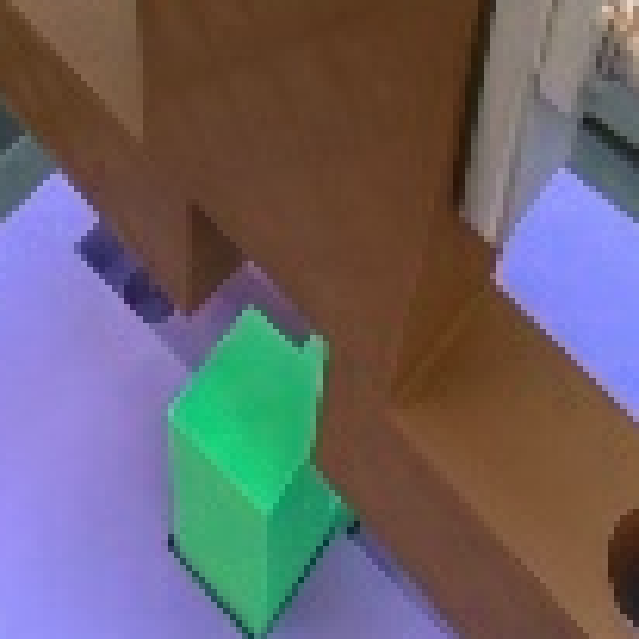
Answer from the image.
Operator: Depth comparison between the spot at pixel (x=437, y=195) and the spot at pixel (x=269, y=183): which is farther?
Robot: The spot at pixel (x=269, y=183)
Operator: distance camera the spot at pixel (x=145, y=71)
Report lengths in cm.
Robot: About 16.4 cm
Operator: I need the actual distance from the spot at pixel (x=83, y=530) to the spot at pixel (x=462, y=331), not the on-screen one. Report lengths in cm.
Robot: About 14.0 cm
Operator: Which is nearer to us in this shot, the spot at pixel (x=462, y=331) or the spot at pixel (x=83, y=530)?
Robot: The spot at pixel (x=462, y=331)
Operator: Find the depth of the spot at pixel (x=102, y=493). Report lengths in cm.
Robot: About 27.2 cm
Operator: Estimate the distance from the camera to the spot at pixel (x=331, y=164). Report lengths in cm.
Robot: About 13.6 cm
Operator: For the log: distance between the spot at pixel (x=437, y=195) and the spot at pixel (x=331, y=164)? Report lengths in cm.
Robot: About 1.9 cm
